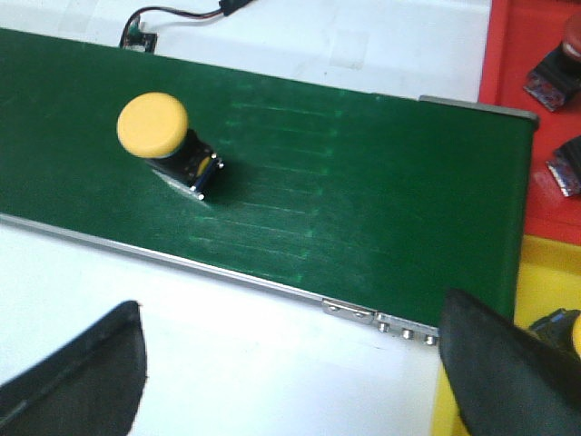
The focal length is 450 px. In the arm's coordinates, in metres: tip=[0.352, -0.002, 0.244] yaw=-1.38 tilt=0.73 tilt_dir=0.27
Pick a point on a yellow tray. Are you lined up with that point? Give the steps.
Yellow tray: pixel (549, 274)
Spot straight below the gripper: (321, 364)
Gap right in the picture ≈ 0.169 m
Gap up in the picture ≈ 0.059 m
Picture right, in the arm's axes = (cos(yaw), sin(yaw)) = (cos(-1.38), sin(-1.38)) = (0.190, -0.982)
Picture up, in the arm's axes = (-sin(yaw), cos(yaw)) = (0.982, 0.190)
Move = gap right * picture right + gap up * picture up = 0.169 * (0.190, -0.982) + 0.059 * (0.982, 0.190) = (0.090, -0.155) m
Goal = tip + move = (0.352, -0.002) + (0.090, -0.155) = (0.442, -0.157) m
Length of the move = sqrt(0.090^2 + (-0.155)^2) = 0.179 m
Lined up (within 0.02 m)? 0.179 >= 0.02, so no
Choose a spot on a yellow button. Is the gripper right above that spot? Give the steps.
Yellow button: pixel (152, 123)
Spot straight below the gripper: (321, 364)
Gap right in the picture ≈ -0.082 m
Gap up in the picture ≈ 0.117 m
Picture right, in the arm's axes = (cos(yaw), sin(yaw)) = (cos(-1.38), sin(-1.38)) = (0.190, -0.982)
Picture up, in the arm's axes = (-sin(yaw), cos(yaw)) = (0.982, 0.190)
Move = gap right * picture right + gap up * picture up = -0.082 * (0.190, -0.982) + 0.117 * (0.982, 0.190) = (0.099, 0.103) m
Goal = tip + move = (0.352, -0.002) + (0.099, 0.103) = (0.451, 0.101) m
Length of the move = sqrt(0.099^2 + 0.103^2) = 0.143 m
Lined up (within 0.02 m)? 0.143 >= 0.02, so no
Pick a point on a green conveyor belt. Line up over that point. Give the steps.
Green conveyor belt: pixel (376, 202)
Spot straight below the gripper: (321, 364)
Gap right in the picture ≈ 0.041 m
Gap up in the picture ≈ 0.096 m
Picture right, in the arm's axes = (cos(yaw), sin(yaw)) = (cos(-1.38), sin(-1.38)) = (0.190, -0.982)
Picture up, in the arm's axes = (-sin(yaw), cos(yaw)) = (0.982, 0.190)
Move = gap right * picture right + gap up * picture up = 0.041 * (0.190, -0.982) + 0.096 * (0.982, 0.190) = (0.102, -0.022) m
Goal = tip + move = (0.352, -0.002) + (0.102, -0.022) = (0.454, -0.024) m
Length of the move = sqrt(0.102^2 + (-0.022)^2) = 0.104 m
Already lined up (within 0.02 m)? 0.104 >= 0.02, so no
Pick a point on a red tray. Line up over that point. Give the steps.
Red tray: pixel (525, 29)
Spot straight below the gripper: (321, 364)
Gap right in the picture ≈ 0.192 m
Gap up in the picture ≈ 0.279 m
Picture right, in the arm's axes = (cos(yaw), sin(yaw)) = (cos(-1.38), sin(-1.38)) = (0.190, -0.982)
Picture up, in the arm's axes = (-sin(yaw), cos(yaw)) = (0.982, 0.190)
Move = gap right * picture right + gap up * picture up = 0.192 * (0.190, -0.982) + 0.279 * (0.982, 0.190) = (0.310, -0.136) m
Goal = tip + move = (0.352, -0.002) + (0.310, -0.136) = (0.662, -0.138) m
Length of the move = sqrt(0.310^2 + (-0.136)^2) = 0.339 m
Already lined up (within 0.02 m)? 0.339 >= 0.02, so no
